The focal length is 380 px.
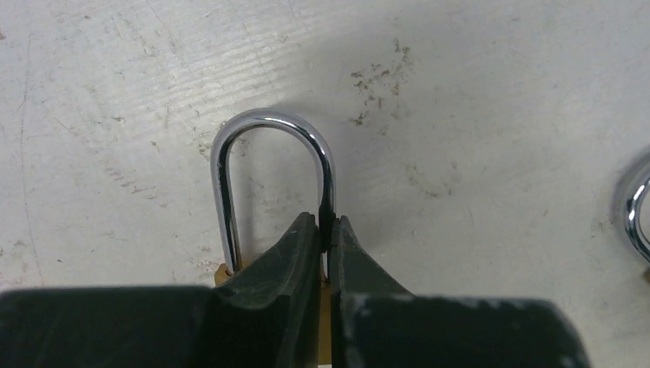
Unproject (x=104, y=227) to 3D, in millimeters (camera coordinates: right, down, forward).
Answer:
(-98, 19, 169)

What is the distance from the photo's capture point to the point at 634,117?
16.1 cm

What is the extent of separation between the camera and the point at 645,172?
0.17m

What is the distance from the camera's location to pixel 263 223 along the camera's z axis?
17.0cm

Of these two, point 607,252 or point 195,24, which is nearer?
point 195,24

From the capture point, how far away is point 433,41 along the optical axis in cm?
15.1

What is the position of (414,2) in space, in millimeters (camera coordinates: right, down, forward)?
(36, -72, 147)

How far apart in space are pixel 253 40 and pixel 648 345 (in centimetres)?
25.2

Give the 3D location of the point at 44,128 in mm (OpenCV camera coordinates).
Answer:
(-115, -23, 157)

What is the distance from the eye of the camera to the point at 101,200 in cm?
16.6

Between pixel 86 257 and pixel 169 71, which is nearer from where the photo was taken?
pixel 169 71

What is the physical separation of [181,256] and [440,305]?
162 mm

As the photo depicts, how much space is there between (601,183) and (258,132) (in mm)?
159

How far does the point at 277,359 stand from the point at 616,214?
0.19 metres

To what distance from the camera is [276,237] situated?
0.566ft

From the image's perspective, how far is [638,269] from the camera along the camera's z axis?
181 millimetres

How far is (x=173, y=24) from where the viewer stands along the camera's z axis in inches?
5.81

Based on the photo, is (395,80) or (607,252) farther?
(607,252)

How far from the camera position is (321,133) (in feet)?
0.53

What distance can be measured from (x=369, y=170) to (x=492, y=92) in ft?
0.20

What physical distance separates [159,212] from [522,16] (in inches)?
6.89
